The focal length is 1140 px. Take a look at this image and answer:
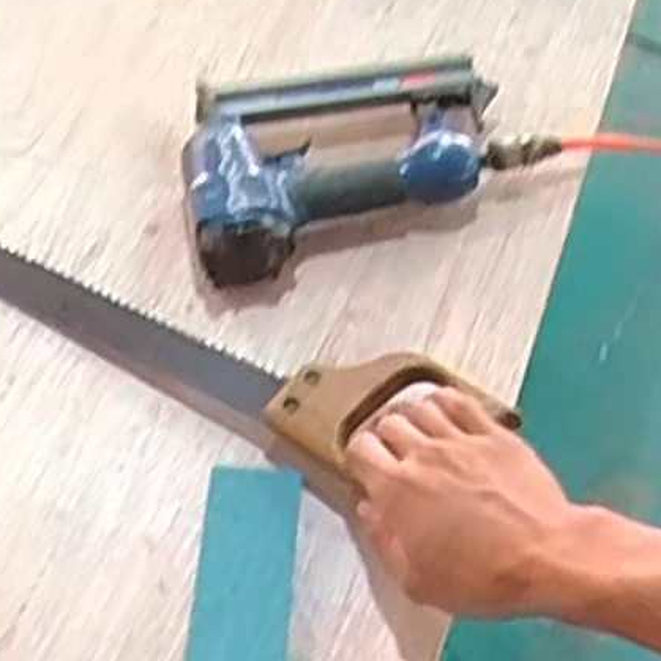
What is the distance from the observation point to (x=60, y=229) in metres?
0.756

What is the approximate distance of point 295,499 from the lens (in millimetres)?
647

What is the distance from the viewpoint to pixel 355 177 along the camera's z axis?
0.739m

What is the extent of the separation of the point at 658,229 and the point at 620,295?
0.375ft

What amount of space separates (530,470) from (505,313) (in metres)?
0.185

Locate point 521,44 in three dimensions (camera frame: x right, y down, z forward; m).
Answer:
(0.147, -0.220, 0.862)

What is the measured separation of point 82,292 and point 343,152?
21.3 centimetres

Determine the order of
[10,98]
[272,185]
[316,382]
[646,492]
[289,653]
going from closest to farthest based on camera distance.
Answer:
[289,653]
[316,382]
[272,185]
[10,98]
[646,492]

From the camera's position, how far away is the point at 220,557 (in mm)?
624

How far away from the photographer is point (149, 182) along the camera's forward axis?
792mm

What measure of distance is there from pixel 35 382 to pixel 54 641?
0.527 feet

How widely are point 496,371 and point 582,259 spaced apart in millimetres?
1051

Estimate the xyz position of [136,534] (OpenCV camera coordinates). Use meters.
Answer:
(-0.105, 0.110, 0.634)

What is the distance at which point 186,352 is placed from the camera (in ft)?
2.241

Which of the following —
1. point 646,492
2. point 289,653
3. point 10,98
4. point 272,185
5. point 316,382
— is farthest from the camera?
point 646,492

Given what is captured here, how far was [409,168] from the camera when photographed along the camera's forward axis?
731 mm

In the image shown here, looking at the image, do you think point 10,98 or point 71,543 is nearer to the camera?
point 71,543

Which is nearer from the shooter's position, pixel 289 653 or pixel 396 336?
pixel 289 653

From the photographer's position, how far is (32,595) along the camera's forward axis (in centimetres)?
61.6

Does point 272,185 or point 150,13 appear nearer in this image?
point 272,185

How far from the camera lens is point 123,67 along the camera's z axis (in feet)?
2.797

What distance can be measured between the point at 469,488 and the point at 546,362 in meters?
1.174

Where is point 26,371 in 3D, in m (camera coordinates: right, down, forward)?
(-0.183, 0.024, 0.696)
